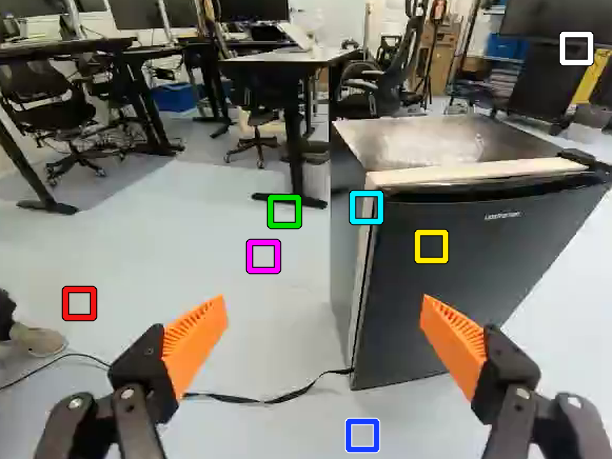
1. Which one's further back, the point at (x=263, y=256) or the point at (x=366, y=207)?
The point at (x=263, y=256), it's more distant.
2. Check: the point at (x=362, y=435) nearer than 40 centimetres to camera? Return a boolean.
false
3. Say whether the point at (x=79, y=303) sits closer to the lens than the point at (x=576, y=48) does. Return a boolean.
true
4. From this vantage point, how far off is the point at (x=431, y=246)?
I'd estimate 46.1 centimetres.
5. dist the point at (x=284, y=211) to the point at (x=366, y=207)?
Close to 134.7 centimetres.
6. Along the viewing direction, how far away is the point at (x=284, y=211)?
Roughly 179.9 centimetres.
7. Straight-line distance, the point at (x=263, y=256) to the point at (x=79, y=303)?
89.3 centimetres or so.
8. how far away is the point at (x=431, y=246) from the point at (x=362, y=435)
68.0 centimetres
